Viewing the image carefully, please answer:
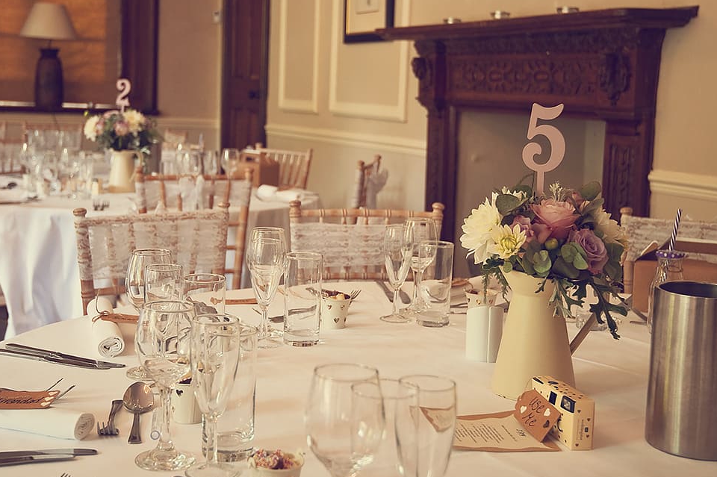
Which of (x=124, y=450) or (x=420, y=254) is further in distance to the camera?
(x=420, y=254)

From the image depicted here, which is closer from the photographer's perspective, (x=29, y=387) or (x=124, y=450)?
(x=124, y=450)

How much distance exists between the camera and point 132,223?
91.5 inches

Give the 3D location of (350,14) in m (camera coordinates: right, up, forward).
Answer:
(-0.05, 1.45, 5.96)

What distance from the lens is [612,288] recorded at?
1.46m

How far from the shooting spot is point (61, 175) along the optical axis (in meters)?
4.11

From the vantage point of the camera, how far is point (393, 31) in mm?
4915

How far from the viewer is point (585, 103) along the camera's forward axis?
3852 millimetres

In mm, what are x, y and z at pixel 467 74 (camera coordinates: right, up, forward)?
(549, 825, 4668)

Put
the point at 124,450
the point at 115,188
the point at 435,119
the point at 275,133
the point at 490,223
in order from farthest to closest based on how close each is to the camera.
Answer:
the point at 275,133 > the point at 435,119 > the point at 115,188 > the point at 490,223 > the point at 124,450

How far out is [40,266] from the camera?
3.43m

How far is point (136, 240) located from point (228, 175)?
1427 mm

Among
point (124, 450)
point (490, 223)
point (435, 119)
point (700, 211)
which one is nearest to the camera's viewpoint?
point (124, 450)

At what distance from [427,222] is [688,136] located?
60.3 inches

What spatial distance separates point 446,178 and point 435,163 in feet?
0.32

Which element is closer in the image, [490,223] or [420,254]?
[490,223]

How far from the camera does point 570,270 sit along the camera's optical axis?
1422 mm

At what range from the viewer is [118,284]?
7.66 feet

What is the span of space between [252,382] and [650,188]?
2.85 meters

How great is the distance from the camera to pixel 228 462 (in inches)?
47.2

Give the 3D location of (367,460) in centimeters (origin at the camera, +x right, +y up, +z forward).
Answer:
(1, -22, 95)

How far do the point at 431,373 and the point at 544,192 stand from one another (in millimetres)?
364

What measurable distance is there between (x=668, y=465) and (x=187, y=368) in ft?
2.17
